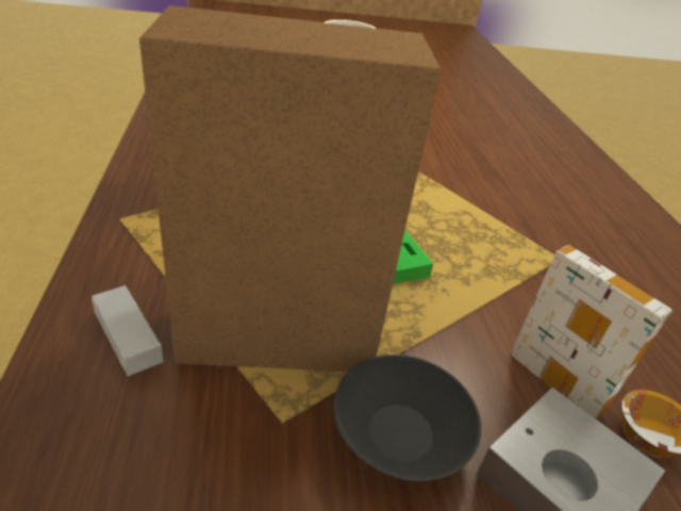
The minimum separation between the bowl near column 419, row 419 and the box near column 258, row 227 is 5 mm.
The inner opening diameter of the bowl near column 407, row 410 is 105 mm.
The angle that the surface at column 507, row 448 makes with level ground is 0°.
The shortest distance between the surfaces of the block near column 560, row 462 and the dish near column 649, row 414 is 28 mm.
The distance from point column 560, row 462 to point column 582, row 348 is 92 mm.
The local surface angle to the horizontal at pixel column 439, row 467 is 44°.
